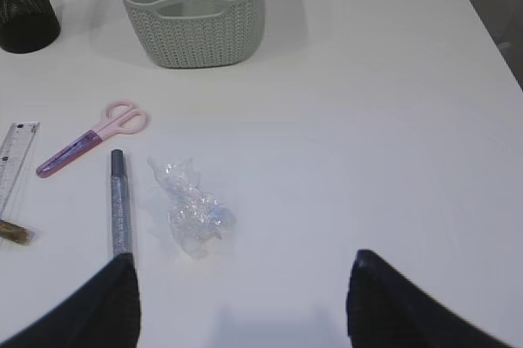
- Were the pink scissors dragged directly away from the gripper, would it drift right or left in this view?
- Left
- Which of the gripper's sides, right or left, faces away from the pink scissors from the wrist camera's view?
- Right
